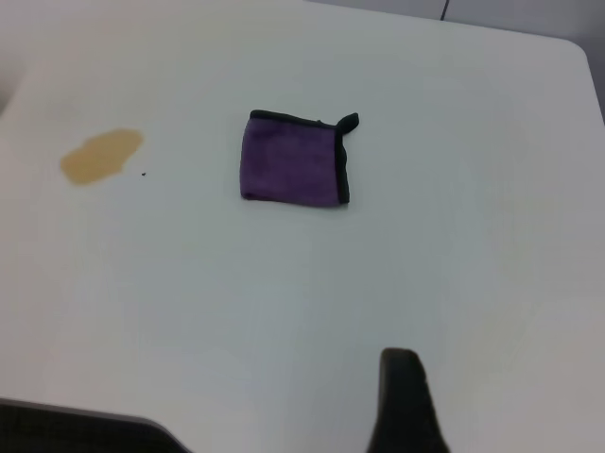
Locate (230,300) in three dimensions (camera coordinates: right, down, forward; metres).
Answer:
(-0.061, 0.063, 0.524)

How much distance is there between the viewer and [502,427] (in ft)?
1.570

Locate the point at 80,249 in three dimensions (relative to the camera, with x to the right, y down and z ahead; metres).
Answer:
(-0.202, 0.017, 0.541)

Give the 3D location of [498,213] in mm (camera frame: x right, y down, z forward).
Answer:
(210, -19, 604)

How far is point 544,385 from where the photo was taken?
502 millimetres

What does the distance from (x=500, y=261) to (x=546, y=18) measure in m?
0.386

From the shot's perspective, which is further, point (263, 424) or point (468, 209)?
point (468, 209)

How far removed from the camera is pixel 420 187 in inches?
24.23

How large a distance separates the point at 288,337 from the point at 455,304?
160 mm

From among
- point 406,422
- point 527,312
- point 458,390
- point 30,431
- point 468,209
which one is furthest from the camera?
point 468,209

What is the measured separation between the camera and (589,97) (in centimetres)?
71.7

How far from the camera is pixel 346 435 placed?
46.5cm

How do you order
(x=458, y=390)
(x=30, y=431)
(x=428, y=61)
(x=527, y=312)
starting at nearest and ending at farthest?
1. (x=30, y=431)
2. (x=458, y=390)
3. (x=527, y=312)
4. (x=428, y=61)

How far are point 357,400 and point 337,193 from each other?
0.685ft

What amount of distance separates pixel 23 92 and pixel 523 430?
0.610 metres

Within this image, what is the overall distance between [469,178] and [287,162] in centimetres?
19.9

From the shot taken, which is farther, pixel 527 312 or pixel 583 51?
pixel 583 51

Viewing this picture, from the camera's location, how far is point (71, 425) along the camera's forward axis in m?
0.453

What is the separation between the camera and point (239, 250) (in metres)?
0.554

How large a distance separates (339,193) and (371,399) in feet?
0.684

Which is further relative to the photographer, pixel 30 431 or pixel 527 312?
pixel 527 312

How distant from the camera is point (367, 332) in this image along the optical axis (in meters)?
0.516

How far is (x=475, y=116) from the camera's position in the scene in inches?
26.86
